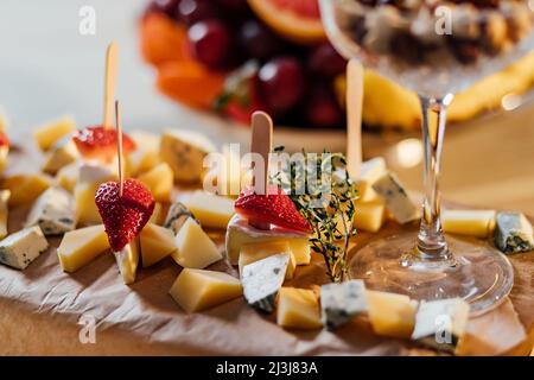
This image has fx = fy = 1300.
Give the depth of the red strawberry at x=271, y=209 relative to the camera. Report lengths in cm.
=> 65.2 cm
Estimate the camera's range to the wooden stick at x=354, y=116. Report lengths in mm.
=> 684 mm
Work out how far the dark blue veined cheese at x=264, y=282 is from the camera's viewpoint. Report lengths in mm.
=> 636 mm
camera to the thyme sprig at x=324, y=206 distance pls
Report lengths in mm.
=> 654 mm
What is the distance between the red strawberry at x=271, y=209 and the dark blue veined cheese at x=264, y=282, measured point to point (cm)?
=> 3.9 cm
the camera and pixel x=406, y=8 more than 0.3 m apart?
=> yes
